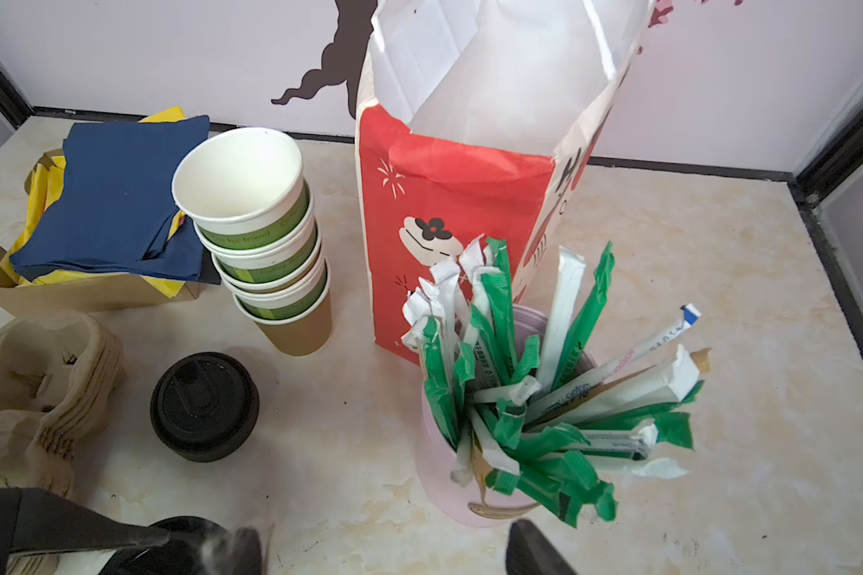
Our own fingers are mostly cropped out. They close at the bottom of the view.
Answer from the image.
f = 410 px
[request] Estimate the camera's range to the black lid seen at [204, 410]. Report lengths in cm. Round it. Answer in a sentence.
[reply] Measured from the camera, the black lid seen at [204, 410] is 36 centimetres away.
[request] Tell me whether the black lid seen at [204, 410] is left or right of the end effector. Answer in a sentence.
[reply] The lateral correction needed for the black lid seen at [204, 410] is to the left.
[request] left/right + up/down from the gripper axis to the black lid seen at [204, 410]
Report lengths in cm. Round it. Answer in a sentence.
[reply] Aligning the claw with the black lid seen at [204, 410] in the end effector's frame takes 15 centimetres left and 15 centimetres down.
